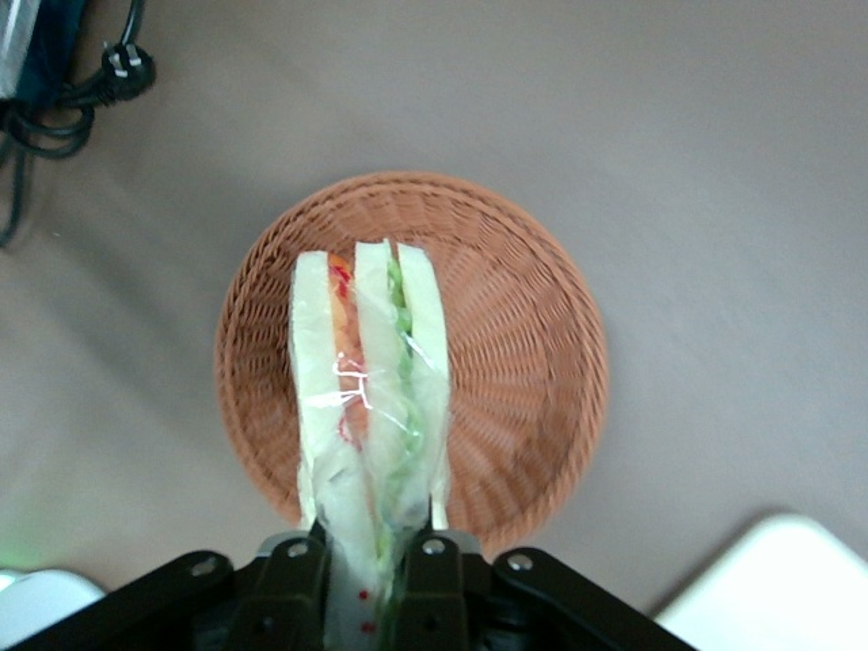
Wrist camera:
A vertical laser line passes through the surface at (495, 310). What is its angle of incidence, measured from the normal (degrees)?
2 deg.
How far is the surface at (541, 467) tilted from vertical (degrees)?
36 deg.
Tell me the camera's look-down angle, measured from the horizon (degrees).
79 deg.
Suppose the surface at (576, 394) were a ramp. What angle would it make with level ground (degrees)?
59 deg.
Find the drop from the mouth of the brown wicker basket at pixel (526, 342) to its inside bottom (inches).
1.6 inches.
